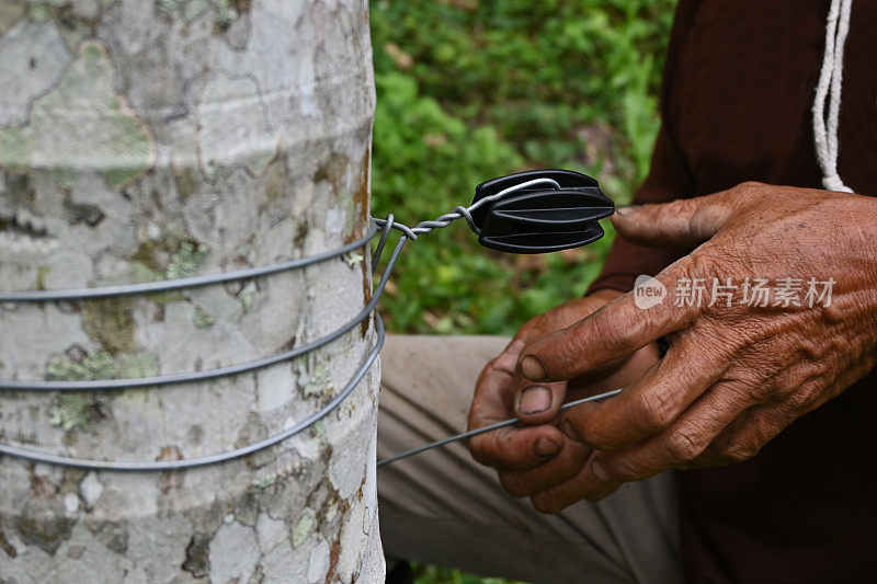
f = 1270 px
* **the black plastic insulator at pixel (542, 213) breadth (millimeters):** 50
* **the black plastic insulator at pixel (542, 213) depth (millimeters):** 782
